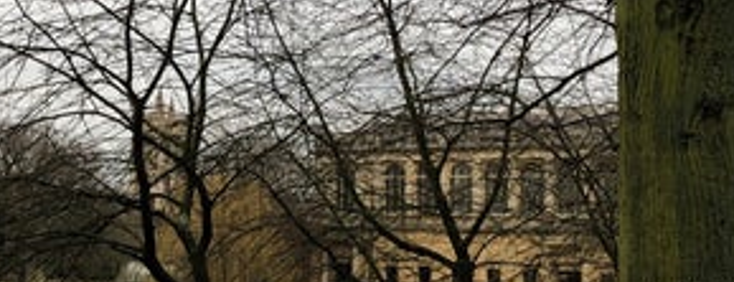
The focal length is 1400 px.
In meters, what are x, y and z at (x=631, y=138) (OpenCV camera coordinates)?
(0.48, -0.01, 2.62)

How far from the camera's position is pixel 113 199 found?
8.20m

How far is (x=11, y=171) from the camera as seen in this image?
8.06m

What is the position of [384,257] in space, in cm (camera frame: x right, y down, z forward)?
(13, 91, 1111)

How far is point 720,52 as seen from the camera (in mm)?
2568

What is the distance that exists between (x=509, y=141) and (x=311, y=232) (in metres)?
1.51

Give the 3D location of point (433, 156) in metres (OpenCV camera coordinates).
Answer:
(0.46, 0.11, 10.11)

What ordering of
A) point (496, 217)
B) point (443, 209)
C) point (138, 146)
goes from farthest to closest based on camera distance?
point (496, 217)
point (443, 209)
point (138, 146)

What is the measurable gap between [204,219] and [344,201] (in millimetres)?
1918

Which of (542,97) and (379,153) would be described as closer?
(542,97)

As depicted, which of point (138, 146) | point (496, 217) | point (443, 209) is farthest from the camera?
point (496, 217)

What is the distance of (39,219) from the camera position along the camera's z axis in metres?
8.33

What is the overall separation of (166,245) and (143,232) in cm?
196

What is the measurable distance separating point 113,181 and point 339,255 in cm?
267

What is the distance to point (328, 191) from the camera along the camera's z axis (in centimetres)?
992

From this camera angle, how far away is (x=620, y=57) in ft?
8.77

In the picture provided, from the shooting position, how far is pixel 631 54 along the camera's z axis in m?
2.67

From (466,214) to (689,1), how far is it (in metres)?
8.86

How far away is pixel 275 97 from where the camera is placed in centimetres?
884

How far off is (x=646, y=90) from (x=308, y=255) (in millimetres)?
7882

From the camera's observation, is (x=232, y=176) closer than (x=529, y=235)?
Yes

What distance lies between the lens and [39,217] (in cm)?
830

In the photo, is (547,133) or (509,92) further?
(547,133)
